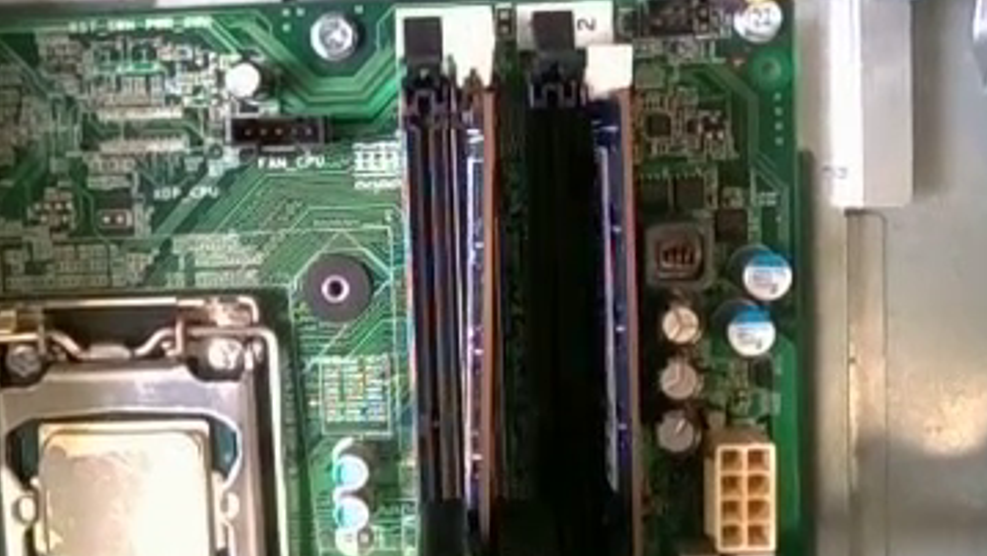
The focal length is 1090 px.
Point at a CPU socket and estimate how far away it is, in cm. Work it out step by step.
Location: (136, 403)
Edge pixels: (0, 490), (263, 468)
Size in the image = √((263 - 0)² + (490 - 468)²) = 264 px
Real size ≈ 4.6 cm
Distance from the camera = focal length · real size / size in the image = 1090 · 4.6 / 264 = 19.0 cm
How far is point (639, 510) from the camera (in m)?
0.171
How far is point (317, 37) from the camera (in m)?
0.187
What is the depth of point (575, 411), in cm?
16.8
